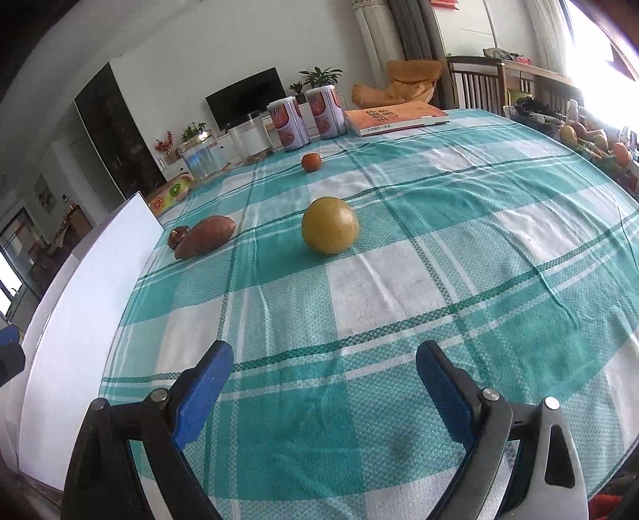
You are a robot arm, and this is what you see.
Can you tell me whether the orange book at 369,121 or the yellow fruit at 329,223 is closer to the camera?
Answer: The yellow fruit
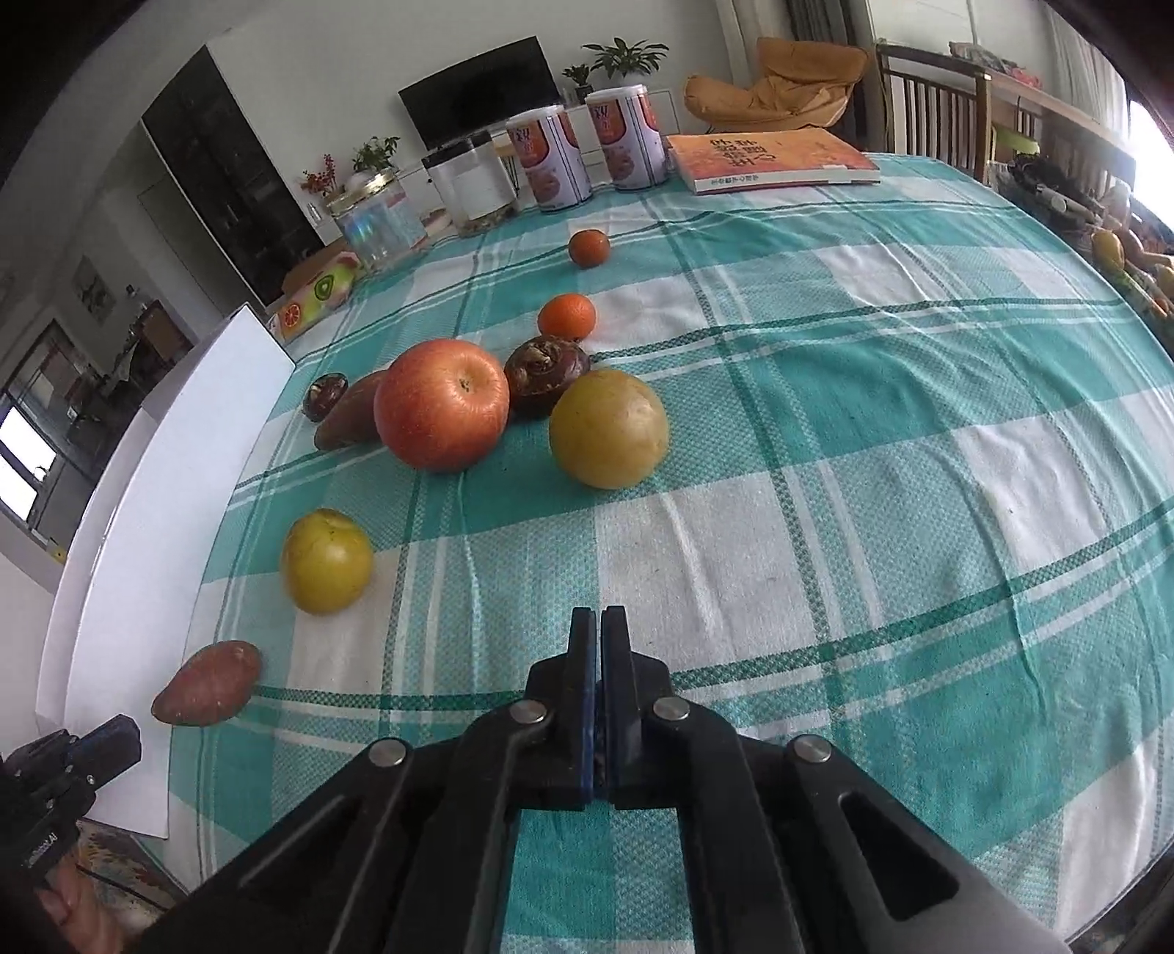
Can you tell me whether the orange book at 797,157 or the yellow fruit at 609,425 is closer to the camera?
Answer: The yellow fruit
